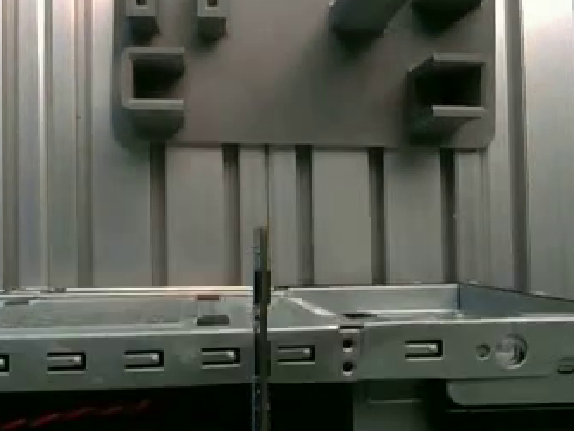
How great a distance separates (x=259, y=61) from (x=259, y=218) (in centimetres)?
8.4

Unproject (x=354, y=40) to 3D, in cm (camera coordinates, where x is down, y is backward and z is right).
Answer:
(-9.4, -37.6, 3.5)

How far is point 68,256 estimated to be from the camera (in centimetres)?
35.6

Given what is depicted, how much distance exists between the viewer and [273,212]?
0.372 meters

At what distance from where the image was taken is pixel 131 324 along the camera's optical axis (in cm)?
21.1

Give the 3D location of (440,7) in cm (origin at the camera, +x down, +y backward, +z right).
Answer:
(-11.3, -38.3, 8.3)

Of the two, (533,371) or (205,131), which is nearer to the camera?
(533,371)

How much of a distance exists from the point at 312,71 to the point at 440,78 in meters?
0.066

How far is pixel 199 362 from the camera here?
195mm

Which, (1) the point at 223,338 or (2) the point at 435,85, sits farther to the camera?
(2) the point at 435,85

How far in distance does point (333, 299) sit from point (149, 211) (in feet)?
0.356

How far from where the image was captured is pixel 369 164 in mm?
383

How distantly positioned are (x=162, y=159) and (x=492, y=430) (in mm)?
220

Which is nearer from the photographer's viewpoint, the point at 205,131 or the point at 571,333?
the point at 571,333

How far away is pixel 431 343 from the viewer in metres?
0.206

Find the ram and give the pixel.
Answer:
[262,340]

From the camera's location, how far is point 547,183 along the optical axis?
39.4cm

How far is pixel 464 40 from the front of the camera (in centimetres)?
38.4
